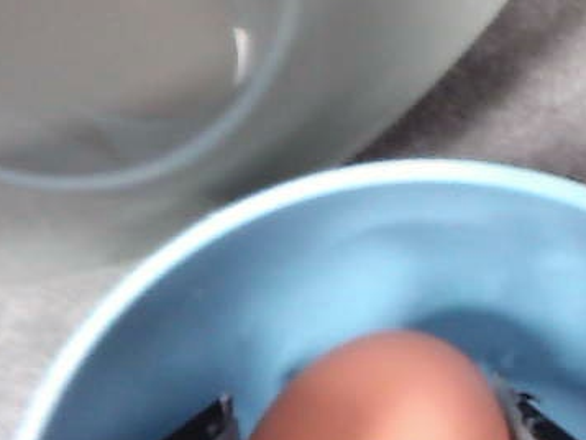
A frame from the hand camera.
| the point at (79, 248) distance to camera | 6.5 inches |
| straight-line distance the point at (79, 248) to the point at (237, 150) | 1.7 inches |
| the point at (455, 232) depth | 4.3 inches |
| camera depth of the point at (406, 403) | 4.0 inches |
